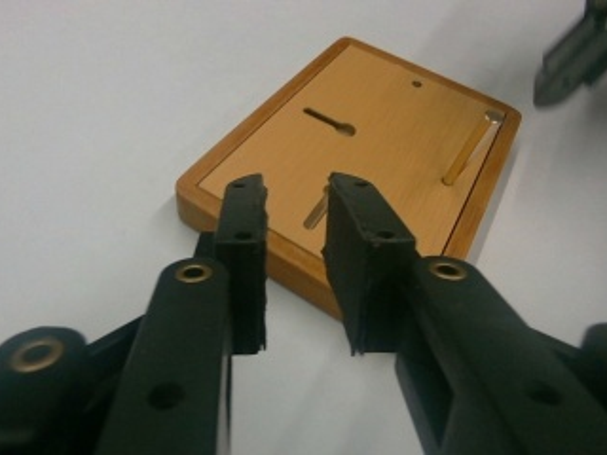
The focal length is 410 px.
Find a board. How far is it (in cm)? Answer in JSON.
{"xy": [380, 133], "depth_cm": 21.7}
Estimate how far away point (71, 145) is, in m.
0.215
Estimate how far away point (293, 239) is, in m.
0.171
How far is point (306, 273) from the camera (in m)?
0.163
